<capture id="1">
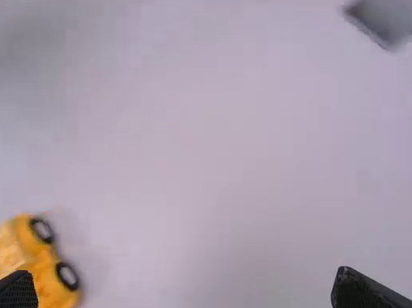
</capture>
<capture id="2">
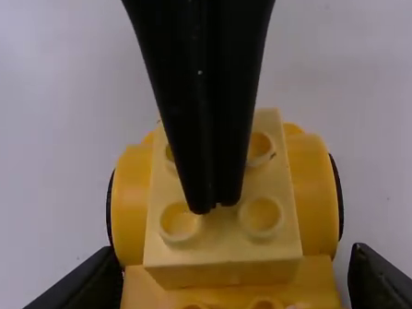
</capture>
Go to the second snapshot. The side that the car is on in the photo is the right.
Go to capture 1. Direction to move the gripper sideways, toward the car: left.
